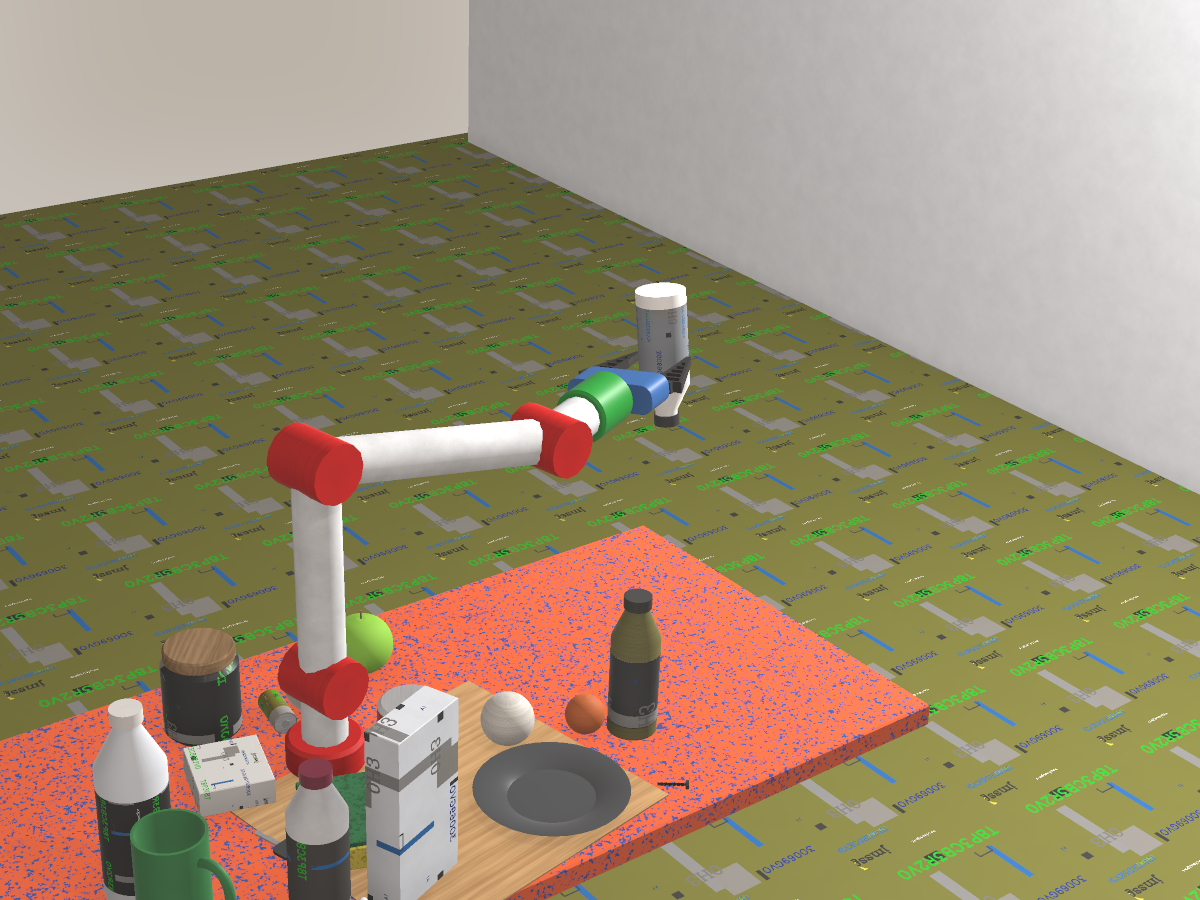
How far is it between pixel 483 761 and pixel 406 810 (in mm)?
268

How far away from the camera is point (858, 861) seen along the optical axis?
3.328m

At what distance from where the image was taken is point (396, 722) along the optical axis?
170.8cm

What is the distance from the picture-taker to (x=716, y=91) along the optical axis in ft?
19.165

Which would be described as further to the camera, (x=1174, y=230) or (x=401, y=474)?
(x=1174, y=230)

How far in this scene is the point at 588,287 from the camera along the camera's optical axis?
5.790 metres

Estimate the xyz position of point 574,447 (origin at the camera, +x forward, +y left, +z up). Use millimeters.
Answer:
(1966, 26, 3)

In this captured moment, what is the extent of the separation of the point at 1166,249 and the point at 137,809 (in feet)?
11.381

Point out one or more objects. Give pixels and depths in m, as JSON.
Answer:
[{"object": "bottle", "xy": [126, 792], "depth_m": 1.699}]

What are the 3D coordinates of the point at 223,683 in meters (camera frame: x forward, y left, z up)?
(1.963, 0.387, -0.240)

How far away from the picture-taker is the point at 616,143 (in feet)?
20.776

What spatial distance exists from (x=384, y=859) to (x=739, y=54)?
430.8 cm

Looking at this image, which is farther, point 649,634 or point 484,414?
point 484,414

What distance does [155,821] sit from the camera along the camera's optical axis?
1721 millimetres

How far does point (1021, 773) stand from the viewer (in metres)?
3.583

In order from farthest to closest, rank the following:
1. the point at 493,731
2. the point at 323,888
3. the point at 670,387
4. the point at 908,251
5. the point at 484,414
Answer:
the point at 908,251, the point at 484,414, the point at 670,387, the point at 493,731, the point at 323,888

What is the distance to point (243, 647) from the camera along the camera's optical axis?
388.3 centimetres

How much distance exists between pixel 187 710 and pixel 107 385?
126.19 inches
